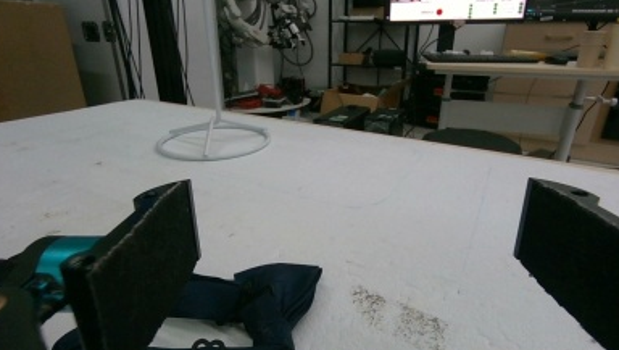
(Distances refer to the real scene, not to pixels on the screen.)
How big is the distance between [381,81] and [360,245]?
3.20 metres

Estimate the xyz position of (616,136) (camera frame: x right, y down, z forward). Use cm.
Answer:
(187.3, -23.6, 207.4)

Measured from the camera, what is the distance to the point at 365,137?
456 millimetres

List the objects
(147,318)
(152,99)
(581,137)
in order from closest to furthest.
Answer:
(147,318)
(152,99)
(581,137)

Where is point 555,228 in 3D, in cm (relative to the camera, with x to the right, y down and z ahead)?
(5.7, 1.2, 7.9)

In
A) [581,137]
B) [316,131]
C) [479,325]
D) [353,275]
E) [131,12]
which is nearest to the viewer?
[479,325]

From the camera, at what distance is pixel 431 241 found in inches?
9.24

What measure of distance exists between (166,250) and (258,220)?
0.612 ft

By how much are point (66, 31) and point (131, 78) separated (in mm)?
589

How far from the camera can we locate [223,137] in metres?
0.46

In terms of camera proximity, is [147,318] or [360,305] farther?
[360,305]

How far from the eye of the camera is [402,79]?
303.1 cm

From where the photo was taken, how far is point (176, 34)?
1418 millimetres

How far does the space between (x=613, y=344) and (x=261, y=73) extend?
328.1 cm

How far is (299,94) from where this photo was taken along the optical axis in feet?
11.24

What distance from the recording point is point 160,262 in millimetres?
76

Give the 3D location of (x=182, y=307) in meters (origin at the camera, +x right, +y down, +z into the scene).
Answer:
(-0.058, 0.061, 0.162)

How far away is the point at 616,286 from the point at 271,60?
3.45 m

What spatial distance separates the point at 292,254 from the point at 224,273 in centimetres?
4.3

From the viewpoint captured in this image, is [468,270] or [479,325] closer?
[479,325]

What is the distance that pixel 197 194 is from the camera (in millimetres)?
308

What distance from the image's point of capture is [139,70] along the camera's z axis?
56.92 inches
